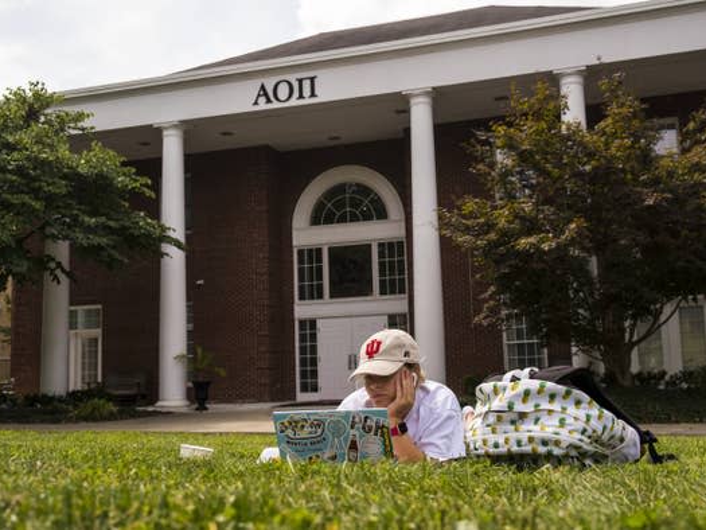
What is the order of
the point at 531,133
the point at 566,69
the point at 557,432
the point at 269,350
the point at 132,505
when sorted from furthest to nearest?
the point at 269,350, the point at 566,69, the point at 531,133, the point at 557,432, the point at 132,505

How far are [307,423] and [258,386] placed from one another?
68.9 ft

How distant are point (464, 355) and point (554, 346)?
2605mm

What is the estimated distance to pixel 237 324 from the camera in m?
25.2

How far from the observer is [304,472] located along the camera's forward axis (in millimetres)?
3482

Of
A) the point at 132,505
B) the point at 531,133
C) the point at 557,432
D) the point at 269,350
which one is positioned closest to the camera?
the point at 132,505

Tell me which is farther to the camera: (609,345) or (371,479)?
(609,345)

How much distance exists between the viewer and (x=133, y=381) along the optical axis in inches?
1007

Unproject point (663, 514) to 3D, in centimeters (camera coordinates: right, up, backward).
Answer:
(92, -74, -239)

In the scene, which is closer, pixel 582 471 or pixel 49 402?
pixel 582 471

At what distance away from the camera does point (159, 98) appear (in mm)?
22757

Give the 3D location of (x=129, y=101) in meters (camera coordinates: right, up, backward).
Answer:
(-6.16, 4.52, -23.05)

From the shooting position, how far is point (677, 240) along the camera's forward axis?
14446 mm

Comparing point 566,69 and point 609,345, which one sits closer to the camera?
point 609,345

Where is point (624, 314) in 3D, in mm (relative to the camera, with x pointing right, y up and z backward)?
(5230, -946, -15571)

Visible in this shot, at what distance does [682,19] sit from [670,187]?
5.89m

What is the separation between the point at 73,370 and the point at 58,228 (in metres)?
10.8

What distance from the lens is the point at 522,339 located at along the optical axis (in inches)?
892

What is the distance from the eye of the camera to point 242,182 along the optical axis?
2592 centimetres

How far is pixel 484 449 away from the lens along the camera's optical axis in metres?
4.16

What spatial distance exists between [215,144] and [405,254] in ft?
22.3

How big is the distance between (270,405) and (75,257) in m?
9.02

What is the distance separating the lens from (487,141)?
23.4 meters
